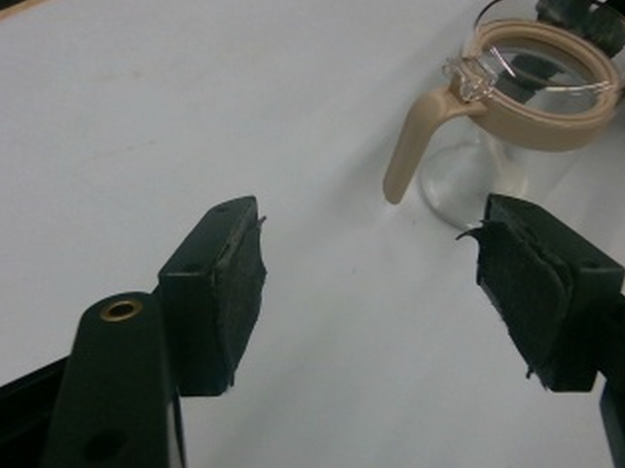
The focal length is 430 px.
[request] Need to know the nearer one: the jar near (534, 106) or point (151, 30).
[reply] jar near (534, 106)
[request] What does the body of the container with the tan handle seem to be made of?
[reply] It seems to be made of clear glass or clear plastic.
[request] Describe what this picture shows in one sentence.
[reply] Two dark gripper jaws reach over a whitish surface, with a see-through container that has a tan rim and handle at the upper right.
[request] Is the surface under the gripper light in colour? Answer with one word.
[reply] Yes
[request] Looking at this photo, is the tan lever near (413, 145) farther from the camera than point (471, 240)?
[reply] No
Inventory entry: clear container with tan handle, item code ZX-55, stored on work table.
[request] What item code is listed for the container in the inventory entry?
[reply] The item code listed is ZX-55.
